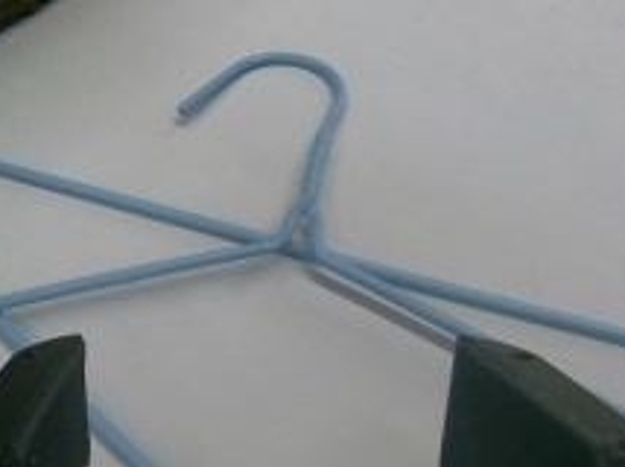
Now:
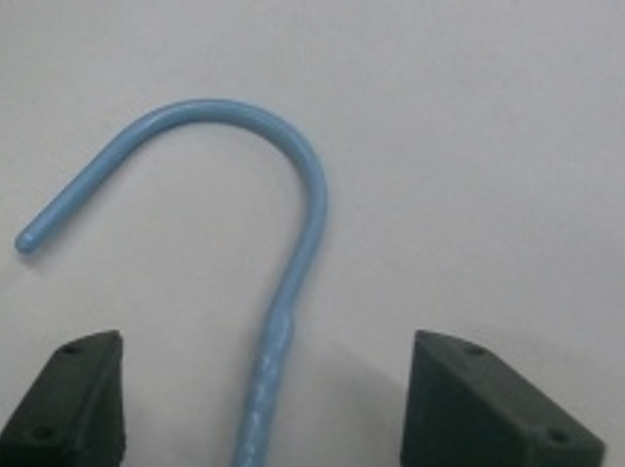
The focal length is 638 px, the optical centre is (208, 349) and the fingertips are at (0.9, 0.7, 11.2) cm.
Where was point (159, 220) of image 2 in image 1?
[254, 107]
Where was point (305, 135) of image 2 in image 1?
[333, 69]
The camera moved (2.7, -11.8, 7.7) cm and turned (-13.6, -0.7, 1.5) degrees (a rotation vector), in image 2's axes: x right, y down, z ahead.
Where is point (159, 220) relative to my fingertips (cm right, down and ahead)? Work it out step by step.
Match in image 1: (254, 107)
Lens distortion: small
Corrected for the turn = (254, 107) rotated by (13.6, 0.7, -1.5) degrees = (259, -89)
Parallax in y = -89 - 220 = -309 px
Pixels from centre = -89 - 349 = -438 px
Depth = (focal length * move down - pixels from centre * move ahead) / parallax = (638 * (-11.8) - (-438) * 7.7) / (-309) = (-7528.4 - (-3372.6)) / (-309) = -4155.8 / (-309) = 13.4 cm
Right of the camera = (x - centre x) * depth / focal length = (159 - 208) * 13.4 / 638 = -1.0 cm
Down from the camera = (y - centre y) * depth / focal length = (220 - 349) * 13.4 / 638 = -2.7 cm
From the fingertips = (right, down, depth) - fingertips = (-1.0, -2.7, 13.4) - (0.9, 0.7, 11.2) = (-1.9, -3.4, 2.2) cm
Between the fingers? no
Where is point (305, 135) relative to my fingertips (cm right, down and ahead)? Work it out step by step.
Match in image 1: (333, 69)
Lens distortion: small
Corrected for the turn = (333, 69) rotated by (13.6, 0.7, -1.5) degrees = (350, -142)
Parallax in y = -142 - 135 = -277 px
Pixels from centre = -142 - 349 = -491 px
Depth = (focal length * move down - pixels from centre * move ahead) / parallax = (638 * (-11.8) - (-491) * 7.7) / (-277) = (-7528.4 - (-3780.7)) / (-277) = -3747.7 / (-277) = 13.5 cm
Right of the camera = (x - centre x) * depth / focal length = (305 - 208) * 13.5 / 638 = 2.1 cm
Down from the camera = (y - centre y) * depth / focal length = (135 - 349) * 13.5 / 638 = -4.5 cm
From the fingertips = (right, down, depth) - fingertips = (2.1, -4.5, 13.5) - (0.9, 0.7, 11.2) = (1.2, -5.2, 2.3) cm
Between the fingers? no
